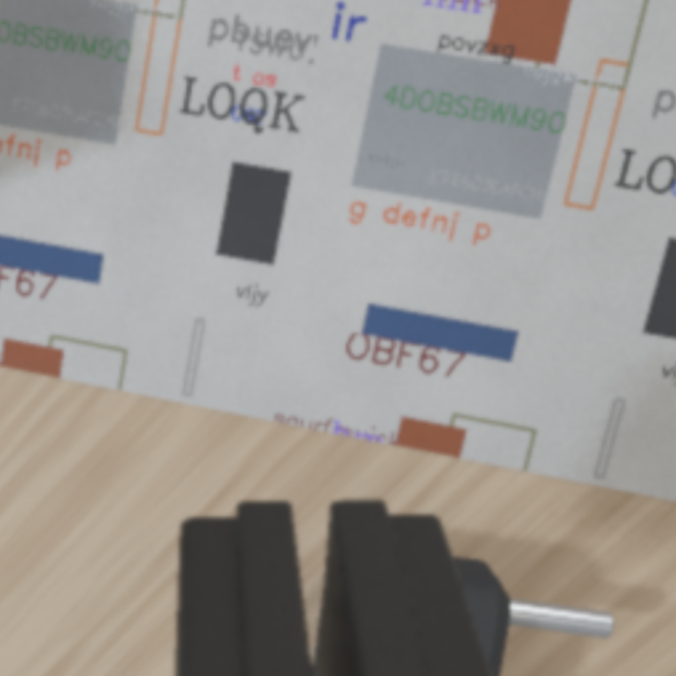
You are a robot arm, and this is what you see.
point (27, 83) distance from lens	16 centimeters
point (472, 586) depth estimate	15 centimeters
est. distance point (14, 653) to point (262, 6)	12 centimeters
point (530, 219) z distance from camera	16 centimeters
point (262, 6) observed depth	16 centimeters
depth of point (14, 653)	16 centimeters
